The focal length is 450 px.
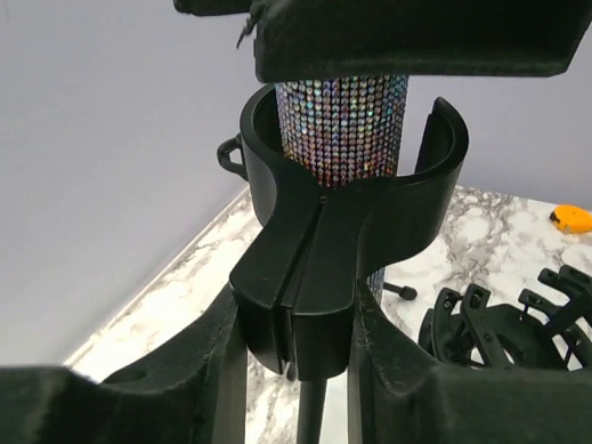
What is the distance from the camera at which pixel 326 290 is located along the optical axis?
11.7 cm

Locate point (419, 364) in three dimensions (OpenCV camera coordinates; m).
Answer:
(0.022, 0.026, 0.079)

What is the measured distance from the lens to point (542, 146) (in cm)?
76.0

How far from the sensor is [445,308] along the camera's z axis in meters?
0.219

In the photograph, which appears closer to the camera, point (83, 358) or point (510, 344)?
point (510, 344)

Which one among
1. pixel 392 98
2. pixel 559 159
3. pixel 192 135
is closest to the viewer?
pixel 392 98

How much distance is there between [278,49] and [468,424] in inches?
2.82

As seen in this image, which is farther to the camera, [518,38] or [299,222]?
[299,222]

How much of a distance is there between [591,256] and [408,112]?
0.389 meters

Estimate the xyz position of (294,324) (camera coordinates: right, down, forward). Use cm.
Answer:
(0.0, 2.6, 11.4)

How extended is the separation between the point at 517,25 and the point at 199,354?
10.2cm

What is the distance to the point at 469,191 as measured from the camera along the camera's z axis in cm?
79.5

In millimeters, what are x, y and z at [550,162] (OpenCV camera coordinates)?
(452, -105, 768)

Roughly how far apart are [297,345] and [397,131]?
74mm

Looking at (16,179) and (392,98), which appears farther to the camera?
(16,179)

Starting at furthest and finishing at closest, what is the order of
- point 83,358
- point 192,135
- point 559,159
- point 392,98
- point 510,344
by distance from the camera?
point 559,159 > point 192,135 > point 83,358 > point 510,344 > point 392,98

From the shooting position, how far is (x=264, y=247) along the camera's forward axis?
0.129m

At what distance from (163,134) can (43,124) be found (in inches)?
6.67

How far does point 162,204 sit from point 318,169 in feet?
1.556

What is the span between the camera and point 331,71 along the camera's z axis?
0.300 feet

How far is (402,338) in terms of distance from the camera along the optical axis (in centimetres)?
9.3

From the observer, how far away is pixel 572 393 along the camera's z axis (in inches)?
1.24

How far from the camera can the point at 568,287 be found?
0.225m
